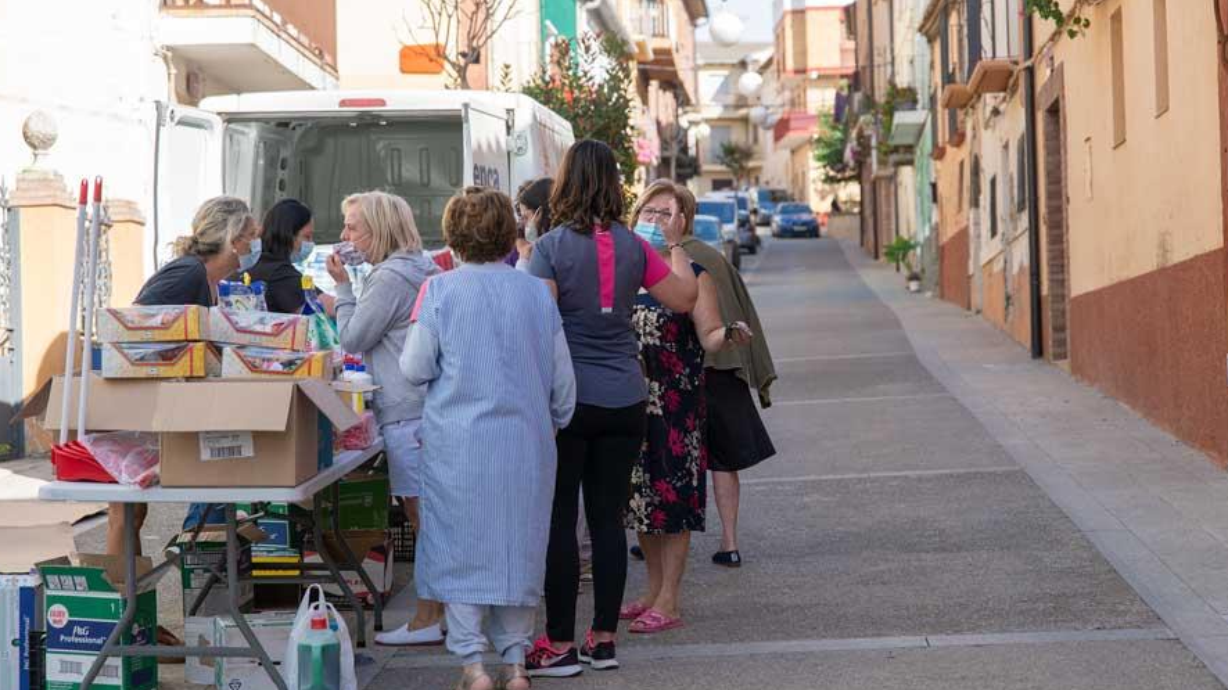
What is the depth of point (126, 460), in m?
5.973
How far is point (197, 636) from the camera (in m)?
6.576
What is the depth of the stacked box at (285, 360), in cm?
598.0
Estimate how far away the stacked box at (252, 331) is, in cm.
605.1
